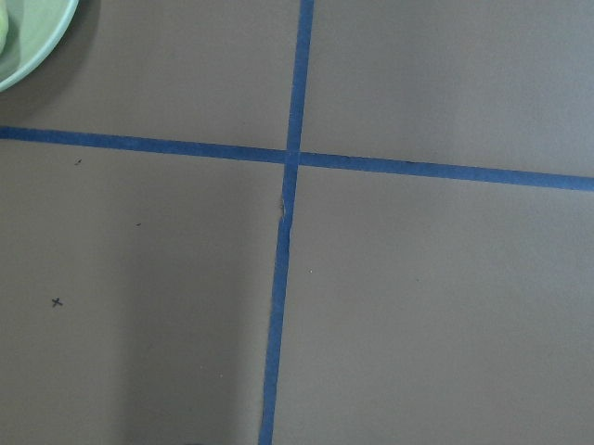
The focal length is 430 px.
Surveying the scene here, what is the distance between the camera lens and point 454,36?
317mm

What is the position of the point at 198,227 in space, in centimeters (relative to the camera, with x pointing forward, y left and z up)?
(32.1, 7.5, -0.5)

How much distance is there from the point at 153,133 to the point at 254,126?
2.98 inches

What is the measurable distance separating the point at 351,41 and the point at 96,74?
0.629ft

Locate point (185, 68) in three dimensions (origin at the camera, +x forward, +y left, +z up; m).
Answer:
(0.319, 0.084, 0.114)

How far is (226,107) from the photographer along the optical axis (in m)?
0.319

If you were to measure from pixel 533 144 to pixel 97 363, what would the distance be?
0.365m

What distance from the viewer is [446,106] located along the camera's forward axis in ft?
1.044

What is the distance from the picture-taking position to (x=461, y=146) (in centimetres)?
31.8

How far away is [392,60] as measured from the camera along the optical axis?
1.043ft

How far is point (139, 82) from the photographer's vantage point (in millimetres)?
320

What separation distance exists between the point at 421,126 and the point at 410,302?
0.431ft

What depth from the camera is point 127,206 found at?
1.053ft

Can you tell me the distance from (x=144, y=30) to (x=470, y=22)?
24.2 centimetres

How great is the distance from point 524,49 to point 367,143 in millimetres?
136

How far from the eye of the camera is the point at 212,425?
32.3 cm

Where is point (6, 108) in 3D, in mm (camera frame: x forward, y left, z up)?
(321, 219, 84)

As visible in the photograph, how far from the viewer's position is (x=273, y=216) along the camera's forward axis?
32.0 centimetres
